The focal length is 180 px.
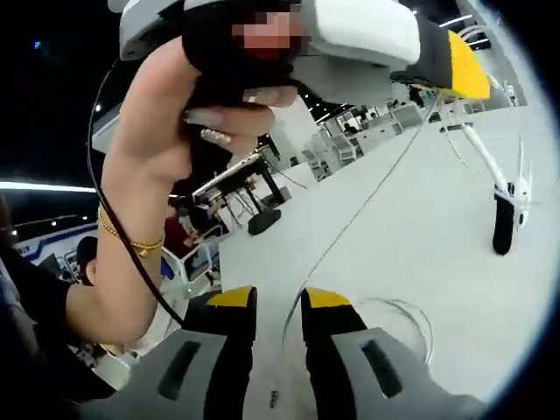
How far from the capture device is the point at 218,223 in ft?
7.466

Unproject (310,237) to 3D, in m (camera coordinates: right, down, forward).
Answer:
(0.048, 0.043, 0.277)

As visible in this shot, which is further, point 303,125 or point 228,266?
point 303,125

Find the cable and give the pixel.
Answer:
[350,222]

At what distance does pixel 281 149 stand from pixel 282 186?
301.0 cm

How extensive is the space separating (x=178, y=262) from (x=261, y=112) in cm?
184.8

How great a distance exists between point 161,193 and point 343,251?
18.7 cm

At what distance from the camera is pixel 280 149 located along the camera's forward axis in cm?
479.3

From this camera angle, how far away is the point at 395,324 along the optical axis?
0.279ft

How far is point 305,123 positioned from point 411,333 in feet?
15.693

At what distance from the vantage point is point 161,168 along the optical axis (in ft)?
0.270

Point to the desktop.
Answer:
(437, 262)

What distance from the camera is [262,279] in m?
0.227

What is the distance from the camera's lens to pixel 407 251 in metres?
0.139

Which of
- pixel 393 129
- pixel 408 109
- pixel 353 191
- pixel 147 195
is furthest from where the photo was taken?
pixel 393 129

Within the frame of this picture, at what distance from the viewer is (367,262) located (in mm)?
159

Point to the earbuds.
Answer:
(507,206)

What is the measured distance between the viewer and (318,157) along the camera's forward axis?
3.960 metres

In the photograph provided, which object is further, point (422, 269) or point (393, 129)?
point (393, 129)

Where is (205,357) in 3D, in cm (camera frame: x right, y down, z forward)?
(-2.6, 5.3, 4.6)
